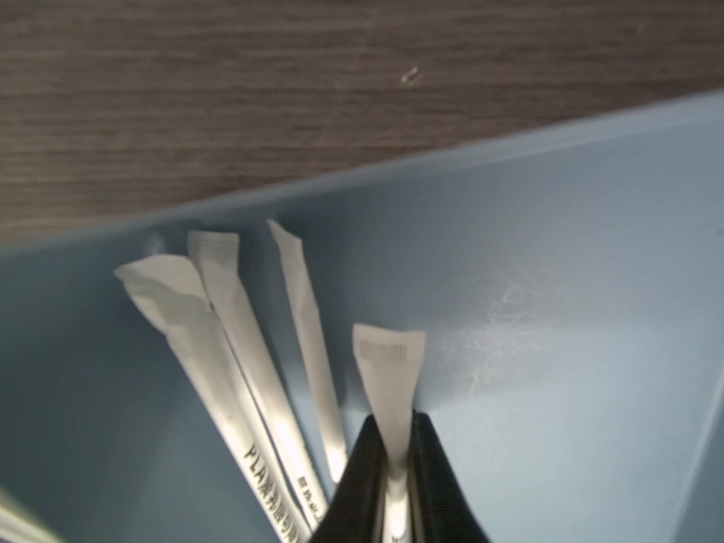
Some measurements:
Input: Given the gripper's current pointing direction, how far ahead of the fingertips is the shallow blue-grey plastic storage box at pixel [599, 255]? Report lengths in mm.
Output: 5 millimeters.
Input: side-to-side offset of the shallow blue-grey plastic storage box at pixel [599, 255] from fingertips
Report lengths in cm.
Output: 5.2 centimeters right.
